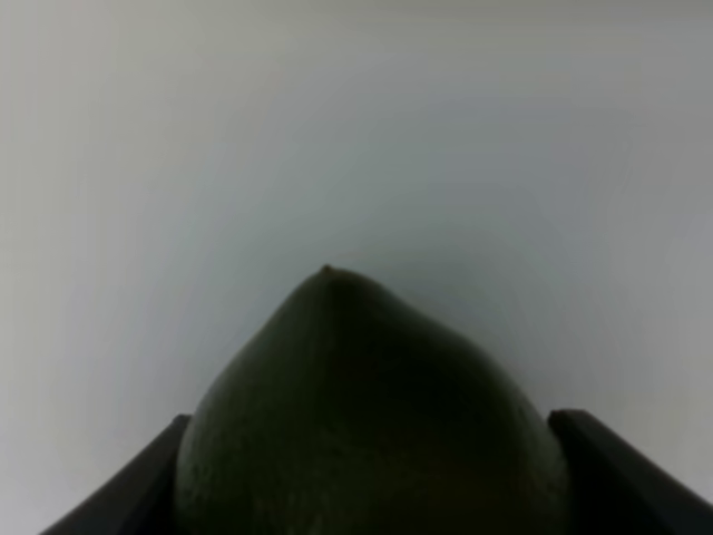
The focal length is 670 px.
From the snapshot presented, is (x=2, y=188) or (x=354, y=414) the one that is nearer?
(x=354, y=414)

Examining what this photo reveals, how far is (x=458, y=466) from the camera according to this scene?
81 mm

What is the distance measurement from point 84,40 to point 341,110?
0.058 m

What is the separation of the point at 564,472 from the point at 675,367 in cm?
8.1

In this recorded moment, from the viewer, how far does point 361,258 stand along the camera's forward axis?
15.7cm

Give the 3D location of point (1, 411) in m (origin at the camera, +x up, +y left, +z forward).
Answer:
(-0.032, 0.082, 0.156)

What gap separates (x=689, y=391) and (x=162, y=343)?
0.125m

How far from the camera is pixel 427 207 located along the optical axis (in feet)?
0.514

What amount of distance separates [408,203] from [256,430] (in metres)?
0.084

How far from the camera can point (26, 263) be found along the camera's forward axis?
153mm

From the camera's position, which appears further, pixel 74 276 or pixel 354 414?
pixel 74 276

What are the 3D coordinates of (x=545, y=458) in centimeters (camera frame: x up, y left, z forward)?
(-2.7, -2.6, 9.7)

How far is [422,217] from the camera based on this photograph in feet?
0.514

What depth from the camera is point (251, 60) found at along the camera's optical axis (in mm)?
152

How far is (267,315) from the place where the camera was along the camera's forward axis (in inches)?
6.18

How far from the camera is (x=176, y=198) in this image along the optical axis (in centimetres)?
15.4
